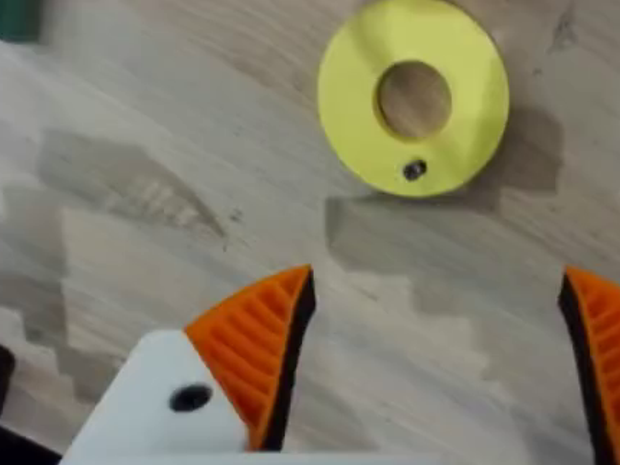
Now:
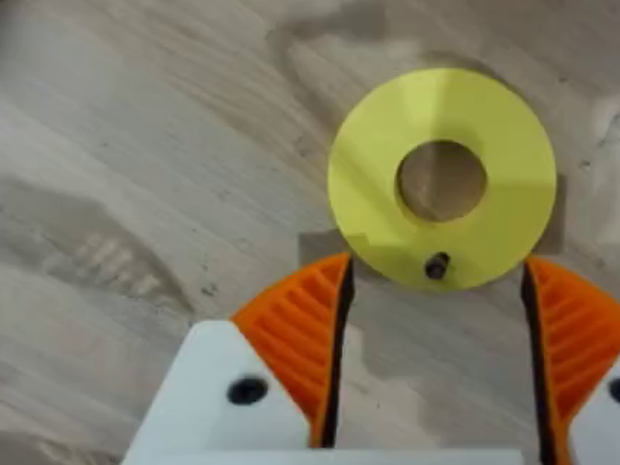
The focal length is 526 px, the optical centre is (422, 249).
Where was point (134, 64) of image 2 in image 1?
[158, 27]
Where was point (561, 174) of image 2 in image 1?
[516, 86]
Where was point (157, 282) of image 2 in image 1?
[194, 213]
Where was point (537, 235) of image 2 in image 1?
[498, 137]
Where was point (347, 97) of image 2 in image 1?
[326, 32]
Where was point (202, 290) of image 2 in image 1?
[230, 216]
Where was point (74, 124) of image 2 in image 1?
[116, 83]
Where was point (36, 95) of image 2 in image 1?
[86, 62]
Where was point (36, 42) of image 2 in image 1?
[82, 18]
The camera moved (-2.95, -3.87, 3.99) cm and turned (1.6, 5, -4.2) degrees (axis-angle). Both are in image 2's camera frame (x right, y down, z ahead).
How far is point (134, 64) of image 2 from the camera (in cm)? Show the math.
Same point in image 1: (158, 27)
Lens distortion: small
Corrected for the turn = (158, 27) rotated by (-1.6, -5, 4.2) degrees = (119, 13)
Parallax in y = 13 − 64 = -51 px
Pixels from centre = 13 − 249 = -236 px
Depth = (focal length × move down − pixels from centre × move ahead) / parallax = (526 × (-3.87) − (-236) × 3.99) / (-51) = (-2035.62 − (-941.64)) / (-51) = -1093.98 / (-51) = 21.5 cm
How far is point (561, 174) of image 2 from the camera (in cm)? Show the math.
Same point in image 1: (516, 86)
Lens distortion: small
Corrected for the turn = (516, 86) rotated by (-1.6, -5, 4.2) degrees = (480, 109)
Parallax in x = 480 − 561 = -81 px
Pixels from centre = 480 − 422 = 58 px
Depth = (focal length × move right − pixels from centre × move ahead) / parallax = (526 × (-2.95) − 58 × 3.99) / (-81) = (-1551.7 − 231.42) / (-81) = -1783.12 / (-81) = 22.0 cm
